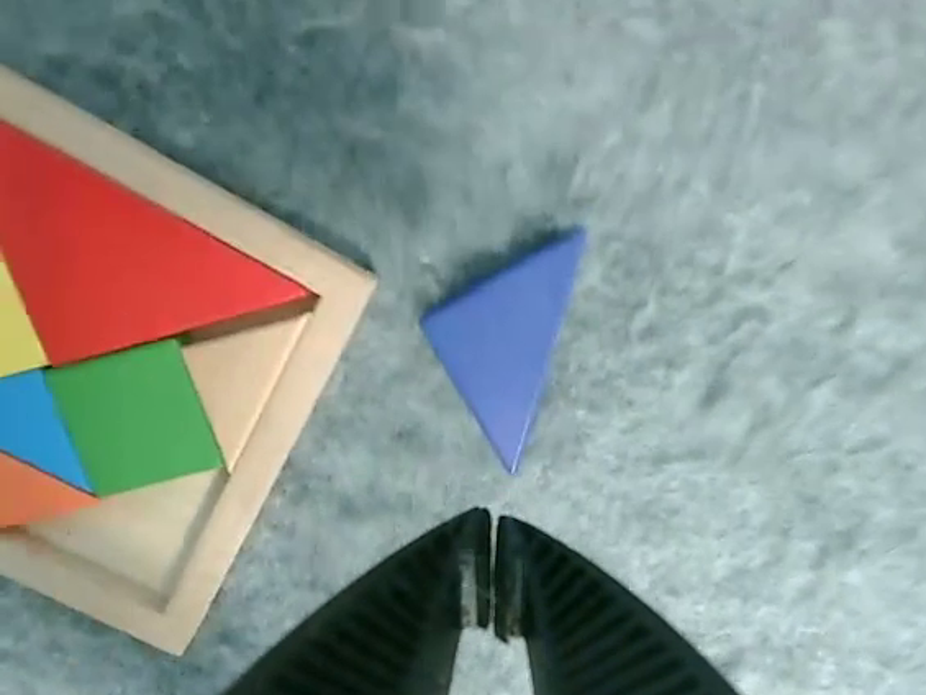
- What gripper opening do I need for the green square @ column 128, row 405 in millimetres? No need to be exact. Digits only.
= 35
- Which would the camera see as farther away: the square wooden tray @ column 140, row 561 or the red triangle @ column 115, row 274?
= square wooden tray
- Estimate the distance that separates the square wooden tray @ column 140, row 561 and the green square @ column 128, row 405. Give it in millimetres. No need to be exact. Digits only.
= 49
